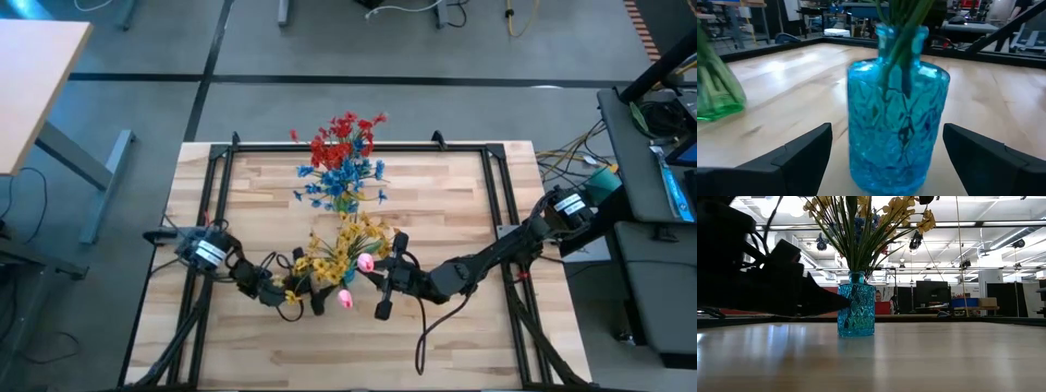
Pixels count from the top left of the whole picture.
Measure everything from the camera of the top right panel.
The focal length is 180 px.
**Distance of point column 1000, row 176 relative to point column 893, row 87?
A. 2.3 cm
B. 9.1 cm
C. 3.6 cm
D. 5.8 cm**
D. 5.8 cm

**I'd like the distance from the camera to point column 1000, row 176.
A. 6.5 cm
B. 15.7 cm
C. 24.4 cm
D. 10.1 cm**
A. 6.5 cm

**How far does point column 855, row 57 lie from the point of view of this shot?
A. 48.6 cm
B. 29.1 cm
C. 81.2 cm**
A. 48.6 cm

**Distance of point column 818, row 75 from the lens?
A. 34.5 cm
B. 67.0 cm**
A. 34.5 cm

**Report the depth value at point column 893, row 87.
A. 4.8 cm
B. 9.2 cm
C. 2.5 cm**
B. 9.2 cm

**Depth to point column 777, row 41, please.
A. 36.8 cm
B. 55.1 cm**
B. 55.1 cm

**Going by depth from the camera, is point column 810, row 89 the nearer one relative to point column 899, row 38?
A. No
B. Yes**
A. No

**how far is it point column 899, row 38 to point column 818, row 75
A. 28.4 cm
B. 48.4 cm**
A. 28.4 cm

